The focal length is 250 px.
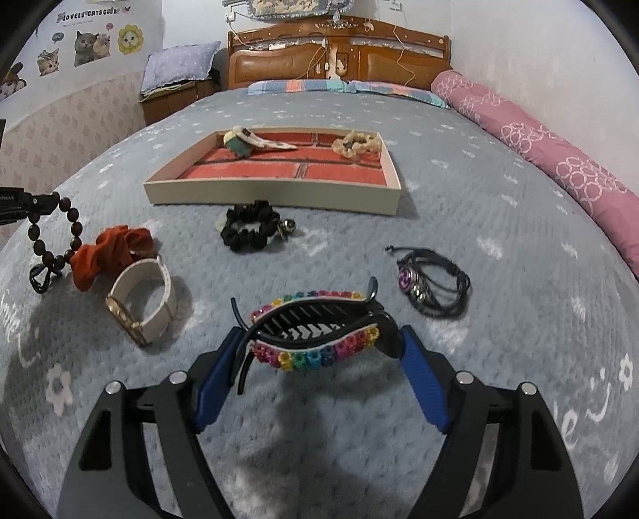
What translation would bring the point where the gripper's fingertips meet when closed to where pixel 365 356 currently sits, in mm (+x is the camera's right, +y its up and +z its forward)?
(27, -24, 18)

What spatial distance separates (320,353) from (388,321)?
0.034 meters

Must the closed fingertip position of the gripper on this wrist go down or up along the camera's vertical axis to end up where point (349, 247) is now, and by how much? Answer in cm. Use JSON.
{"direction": "up", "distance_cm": 5.0}

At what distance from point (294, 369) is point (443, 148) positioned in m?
0.566

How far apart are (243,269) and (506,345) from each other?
0.225m

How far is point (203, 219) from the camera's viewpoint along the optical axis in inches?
10.07

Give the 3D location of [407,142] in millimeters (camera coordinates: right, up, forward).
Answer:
(192, 265, 476)

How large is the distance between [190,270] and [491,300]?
0.885ft

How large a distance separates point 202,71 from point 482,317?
82.61 inches

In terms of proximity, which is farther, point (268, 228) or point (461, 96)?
point (461, 96)

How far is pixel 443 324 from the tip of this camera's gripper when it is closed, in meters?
0.096

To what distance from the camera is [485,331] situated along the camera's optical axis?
15.4cm

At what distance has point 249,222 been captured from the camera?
9.84 inches

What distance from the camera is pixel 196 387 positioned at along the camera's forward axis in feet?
0.210

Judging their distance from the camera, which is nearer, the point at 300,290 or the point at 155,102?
the point at 300,290

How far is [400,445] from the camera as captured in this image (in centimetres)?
10.3

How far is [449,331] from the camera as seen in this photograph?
0.158 m

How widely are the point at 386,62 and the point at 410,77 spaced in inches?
8.25

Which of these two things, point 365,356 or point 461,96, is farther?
point 461,96

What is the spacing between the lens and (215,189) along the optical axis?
26.2 cm

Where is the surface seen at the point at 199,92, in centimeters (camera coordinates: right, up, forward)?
(-90.7, 127.3, 135.7)

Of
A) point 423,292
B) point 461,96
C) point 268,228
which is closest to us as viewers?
point 423,292

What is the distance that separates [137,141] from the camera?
602mm

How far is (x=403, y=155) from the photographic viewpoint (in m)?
0.410

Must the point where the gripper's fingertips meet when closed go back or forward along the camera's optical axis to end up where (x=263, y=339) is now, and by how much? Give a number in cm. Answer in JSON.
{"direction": "back", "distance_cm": 2.6}

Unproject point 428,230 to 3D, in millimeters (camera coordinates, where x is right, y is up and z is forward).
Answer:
(117, 35, 248)

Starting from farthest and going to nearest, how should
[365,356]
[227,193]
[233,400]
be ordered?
[227,193] > [365,356] > [233,400]
